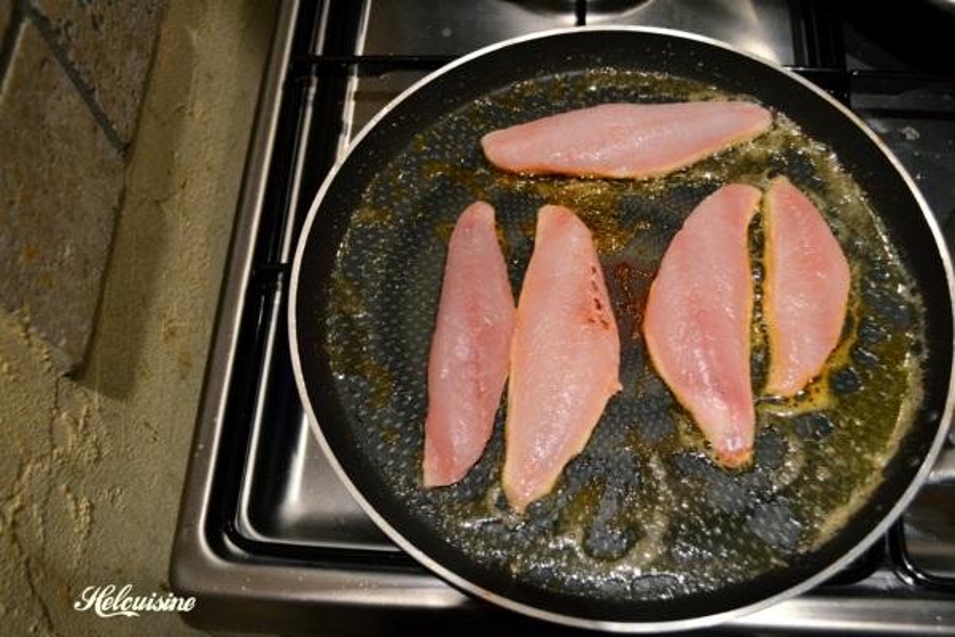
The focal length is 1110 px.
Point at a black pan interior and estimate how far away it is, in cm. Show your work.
Position in the image: (639, 59)
Edges: (300, 269), (949, 312)
Apparent size = √((949 − 300)² + (312 − 269)²) = 650 px
Real size ≈ 28.8 cm
Depth = focal length × real size / apparent size = 1110 × 28.8 / 650 = 49.2 cm
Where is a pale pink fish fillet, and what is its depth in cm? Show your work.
Position in the image: (557, 355)
Edges: (535, 499), (573, 215)
Apparent size = √((573 − 535)² + (499 − 215)²) = 287 px
Real size ≈ 12.2 cm
Depth = focal length × real size / apparent size = 1110 × 12.2 / 287 = 47.2 cm
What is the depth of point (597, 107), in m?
0.520
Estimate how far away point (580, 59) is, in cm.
52.8
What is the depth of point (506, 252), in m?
0.498
